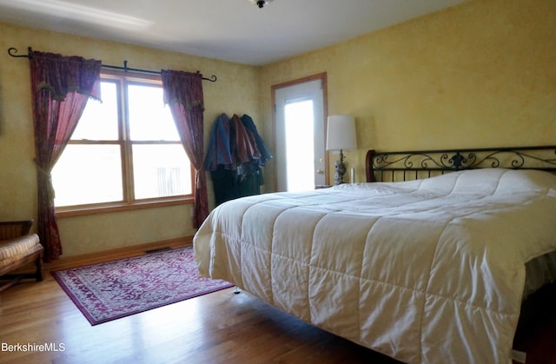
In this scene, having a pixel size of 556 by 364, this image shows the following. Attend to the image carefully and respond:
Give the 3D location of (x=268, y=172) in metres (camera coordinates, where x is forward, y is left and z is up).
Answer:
(4.99, 0.13, 0.14)

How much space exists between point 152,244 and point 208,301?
184 centimetres

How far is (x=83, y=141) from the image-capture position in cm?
366

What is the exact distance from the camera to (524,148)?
2.66 metres

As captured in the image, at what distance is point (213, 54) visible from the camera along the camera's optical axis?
434cm

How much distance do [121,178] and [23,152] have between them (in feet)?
3.03

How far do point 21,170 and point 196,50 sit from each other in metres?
2.25

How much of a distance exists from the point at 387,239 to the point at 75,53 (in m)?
3.62

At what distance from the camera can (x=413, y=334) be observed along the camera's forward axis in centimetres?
135

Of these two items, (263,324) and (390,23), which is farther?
(390,23)

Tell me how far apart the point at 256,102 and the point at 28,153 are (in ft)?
9.19

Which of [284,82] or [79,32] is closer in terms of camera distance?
[79,32]

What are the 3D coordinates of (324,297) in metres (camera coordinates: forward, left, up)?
(1.69, -0.23, -0.56)

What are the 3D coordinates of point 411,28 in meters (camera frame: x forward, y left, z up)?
(3.30, -1.26, 1.46)

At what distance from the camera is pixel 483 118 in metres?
2.88

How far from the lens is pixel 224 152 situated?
14.2ft

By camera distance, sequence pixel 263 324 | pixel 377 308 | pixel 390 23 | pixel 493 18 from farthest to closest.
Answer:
pixel 390 23 → pixel 493 18 → pixel 263 324 → pixel 377 308

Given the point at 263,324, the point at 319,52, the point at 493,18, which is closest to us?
the point at 263,324

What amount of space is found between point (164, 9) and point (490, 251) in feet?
9.93

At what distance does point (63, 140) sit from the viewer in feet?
11.2

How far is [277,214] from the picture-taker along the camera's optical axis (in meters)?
2.01

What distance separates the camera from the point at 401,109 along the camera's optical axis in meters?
3.43

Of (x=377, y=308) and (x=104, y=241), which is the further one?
(x=104, y=241)
